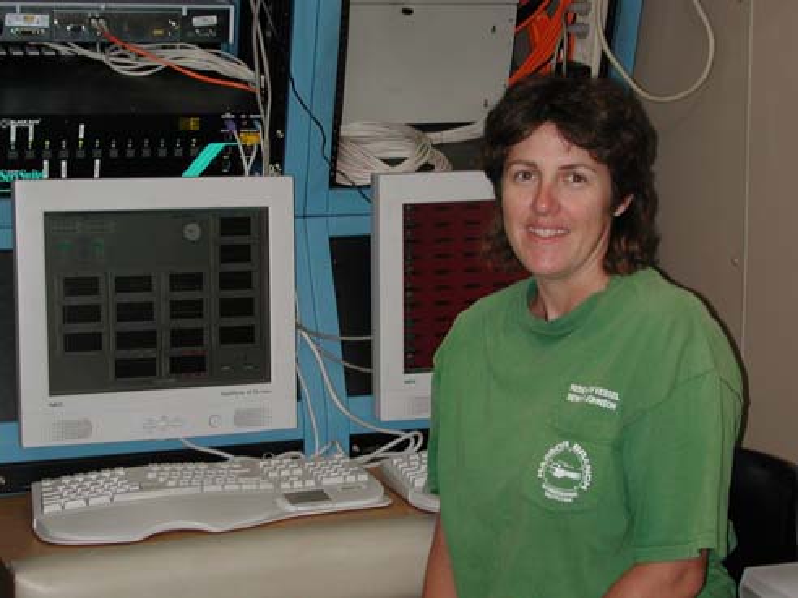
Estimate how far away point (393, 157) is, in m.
2.340
